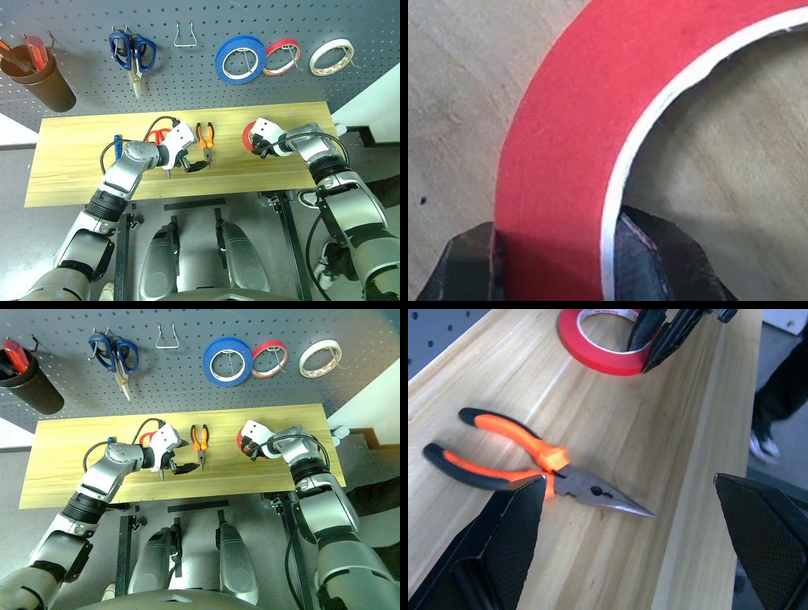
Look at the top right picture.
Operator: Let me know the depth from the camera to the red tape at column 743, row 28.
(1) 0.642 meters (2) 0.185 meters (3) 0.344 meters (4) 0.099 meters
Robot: 4
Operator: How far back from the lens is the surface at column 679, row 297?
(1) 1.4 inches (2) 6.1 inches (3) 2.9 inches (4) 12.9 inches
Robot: 3
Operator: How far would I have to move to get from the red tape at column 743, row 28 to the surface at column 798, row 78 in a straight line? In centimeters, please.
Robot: 1.8 centimeters
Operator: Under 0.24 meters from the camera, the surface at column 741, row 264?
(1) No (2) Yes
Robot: 2
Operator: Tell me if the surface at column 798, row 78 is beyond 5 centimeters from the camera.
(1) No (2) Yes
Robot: 2
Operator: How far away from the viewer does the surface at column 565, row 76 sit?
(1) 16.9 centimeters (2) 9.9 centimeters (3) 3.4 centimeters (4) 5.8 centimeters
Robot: 2
